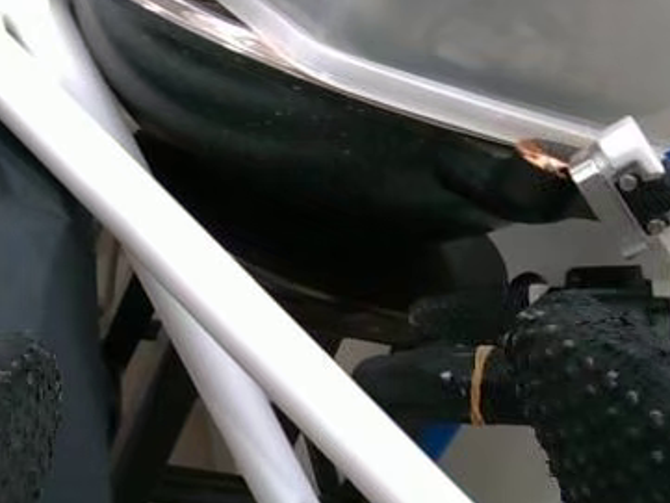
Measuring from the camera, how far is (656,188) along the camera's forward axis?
0.27m

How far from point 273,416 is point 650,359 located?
28.9 cm

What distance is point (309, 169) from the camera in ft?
1.31

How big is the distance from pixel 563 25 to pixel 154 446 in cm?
36.0

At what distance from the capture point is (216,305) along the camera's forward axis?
32.1cm

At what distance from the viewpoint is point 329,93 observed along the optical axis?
13.28 inches

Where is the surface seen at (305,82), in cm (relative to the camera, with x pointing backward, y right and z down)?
(-33.5, -1.4, -7.4)

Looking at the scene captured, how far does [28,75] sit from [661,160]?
30.7cm

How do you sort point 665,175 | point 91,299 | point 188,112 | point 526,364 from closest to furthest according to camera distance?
point 526,364 < point 665,175 < point 91,299 < point 188,112

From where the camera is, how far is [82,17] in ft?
1.37

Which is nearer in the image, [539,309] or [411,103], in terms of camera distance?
[539,309]

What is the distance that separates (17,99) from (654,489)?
373mm

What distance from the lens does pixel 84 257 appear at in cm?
33.7

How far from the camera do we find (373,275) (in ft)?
1.52

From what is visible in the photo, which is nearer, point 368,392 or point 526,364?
point 526,364

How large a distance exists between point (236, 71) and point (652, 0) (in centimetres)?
21.1

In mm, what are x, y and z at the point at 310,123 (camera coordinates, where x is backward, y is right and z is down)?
(-364, -12, -61)

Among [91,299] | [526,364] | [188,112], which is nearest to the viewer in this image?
[526,364]

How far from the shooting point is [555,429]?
0.303ft

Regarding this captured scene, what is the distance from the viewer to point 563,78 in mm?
410

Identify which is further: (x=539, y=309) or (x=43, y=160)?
(x=43, y=160)

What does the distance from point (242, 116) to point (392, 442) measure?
182mm

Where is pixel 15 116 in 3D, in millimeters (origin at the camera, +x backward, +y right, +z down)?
(-374, -165, -70)
